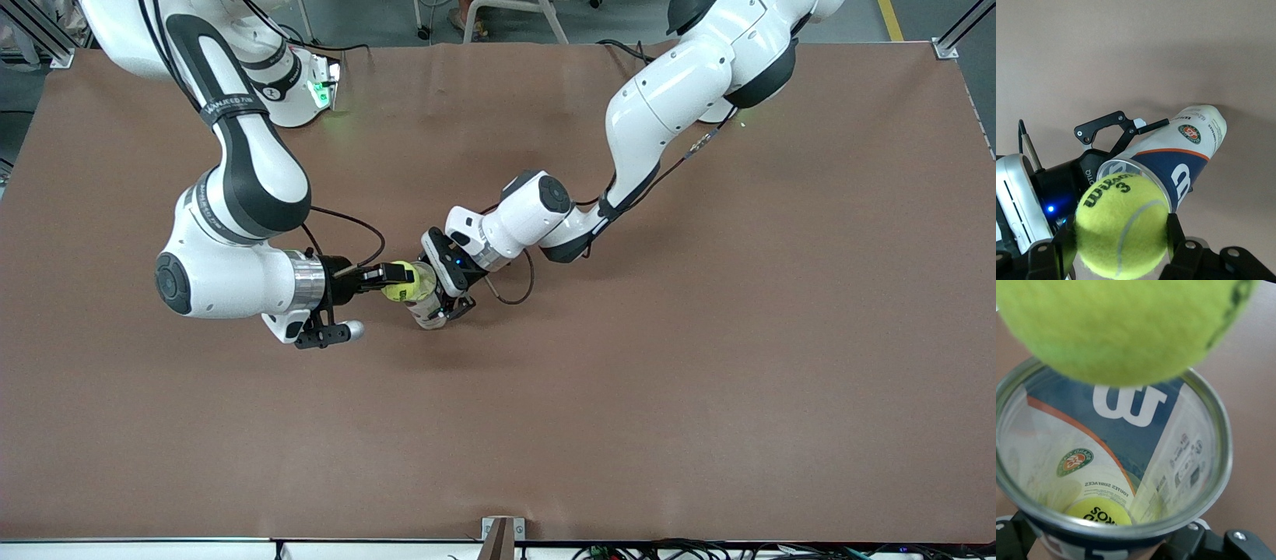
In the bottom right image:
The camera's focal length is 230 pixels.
Relative to the end effector, the ball at (1121, 326) falls on the right.
From the lens, the ball at (1121, 326) is about 6.5 centimeters away.
As shown by the wrist cam, the gripper reaches the ball at (1121, 326) in aim by moving up.
